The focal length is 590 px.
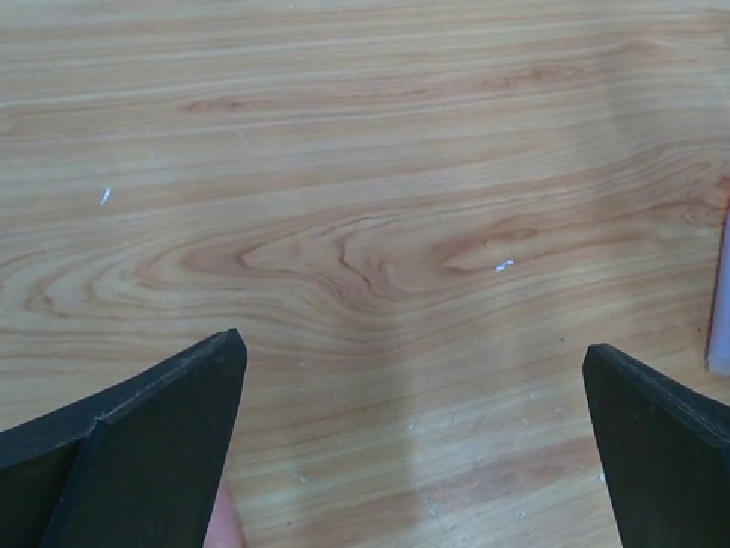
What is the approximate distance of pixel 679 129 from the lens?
0.944ft

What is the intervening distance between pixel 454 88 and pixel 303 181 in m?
0.09

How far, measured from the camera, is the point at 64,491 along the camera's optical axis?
8.0 cm

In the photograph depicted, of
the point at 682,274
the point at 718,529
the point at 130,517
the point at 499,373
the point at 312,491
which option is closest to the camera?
the point at 718,529

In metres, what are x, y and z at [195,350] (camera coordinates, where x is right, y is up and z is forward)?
(-0.038, -0.017, 0.136)

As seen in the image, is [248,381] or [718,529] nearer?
[718,529]

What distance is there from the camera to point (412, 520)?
0.22 metres

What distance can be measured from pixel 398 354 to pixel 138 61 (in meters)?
0.16

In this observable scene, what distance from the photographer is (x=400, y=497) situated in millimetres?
225

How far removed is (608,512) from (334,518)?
0.372 ft

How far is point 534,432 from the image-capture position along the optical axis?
239 millimetres

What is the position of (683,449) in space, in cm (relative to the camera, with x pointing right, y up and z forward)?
(5.0, -2.8, 8.8)

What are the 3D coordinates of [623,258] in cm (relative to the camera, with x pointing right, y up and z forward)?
(12.0, 0.7, 26.5)

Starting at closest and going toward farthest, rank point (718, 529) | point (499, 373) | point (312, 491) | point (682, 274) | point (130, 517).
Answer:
1. point (718, 529)
2. point (130, 517)
3. point (312, 491)
4. point (499, 373)
5. point (682, 274)

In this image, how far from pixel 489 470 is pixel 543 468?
0.077 feet

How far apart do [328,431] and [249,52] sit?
0.17 m

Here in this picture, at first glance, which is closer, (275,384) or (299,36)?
(275,384)

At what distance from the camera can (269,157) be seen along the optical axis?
9.93 inches

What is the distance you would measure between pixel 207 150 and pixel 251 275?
0.06 metres

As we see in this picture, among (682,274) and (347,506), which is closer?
(347,506)

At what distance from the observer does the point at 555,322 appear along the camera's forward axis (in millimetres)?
252

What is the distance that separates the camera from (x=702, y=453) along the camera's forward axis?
0.269 feet

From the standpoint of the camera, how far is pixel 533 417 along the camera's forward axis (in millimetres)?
240
